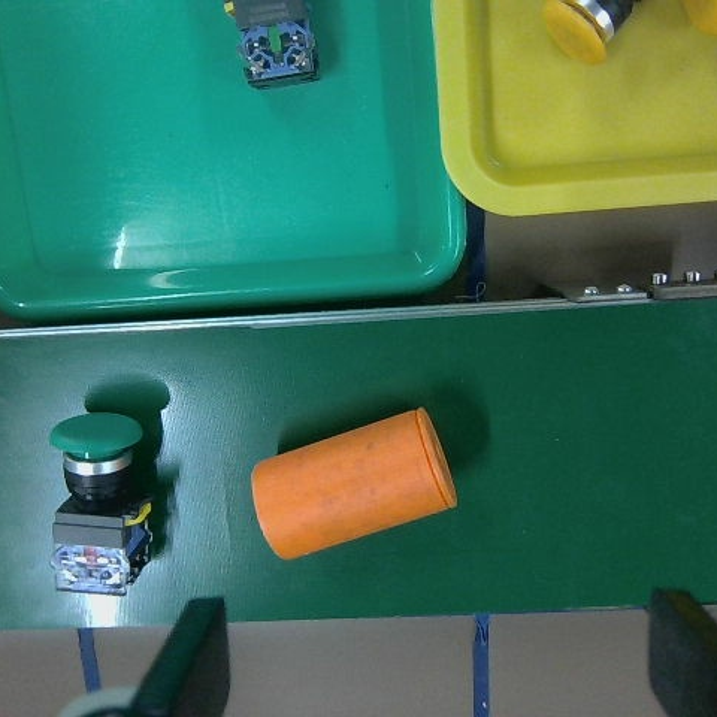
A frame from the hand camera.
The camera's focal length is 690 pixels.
* **the smooth orange cylinder at (371, 478) observed depth (m):** 0.29
* **true length of the domed green cap at (91, 436) (m):** 0.04
* **the smooth orange cylinder at (371, 478) aperture needed (m):** 0.04
* **the domed green cap at (91, 436) to the smooth orange cylinder at (371, 478) dist (m):** 0.13
* **true length of the smooth orange cylinder at (371, 478) (m):** 0.08
